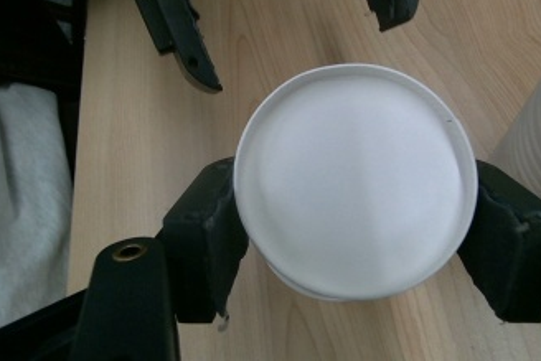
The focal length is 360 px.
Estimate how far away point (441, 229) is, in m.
0.079
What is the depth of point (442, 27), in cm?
23.3
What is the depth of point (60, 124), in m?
0.288
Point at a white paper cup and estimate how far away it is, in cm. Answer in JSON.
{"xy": [355, 183], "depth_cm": 8.2}
